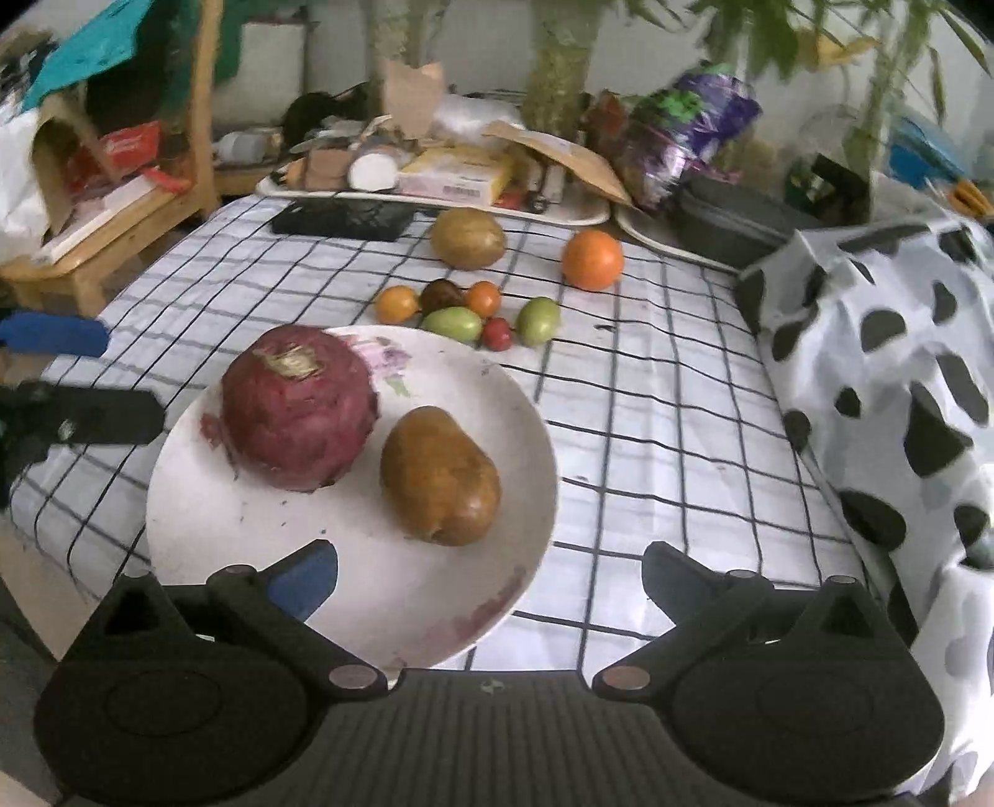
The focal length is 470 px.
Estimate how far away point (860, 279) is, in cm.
28.0
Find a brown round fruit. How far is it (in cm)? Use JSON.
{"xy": [468, 238], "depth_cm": 34.5}
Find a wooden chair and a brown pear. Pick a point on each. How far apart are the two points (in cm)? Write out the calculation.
Wooden chair: pixel (156, 205), depth ≈ 60.6 cm
Brown pear: pixel (442, 478), depth ≈ 19.1 cm
Difference in the image plane ≈ 73.0 cm
Depth difference = 60.6 - 19.1 = 41.5 cm
Total distance = sqrt(difference in the image plane^2 + depth difference^2) = sqrt(73.0^2 + 41.5^2) = 84.0 cm
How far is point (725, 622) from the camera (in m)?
0.07
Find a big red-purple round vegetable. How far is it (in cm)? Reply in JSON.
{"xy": [299, 404], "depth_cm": 18.0}
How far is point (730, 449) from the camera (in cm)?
27.1
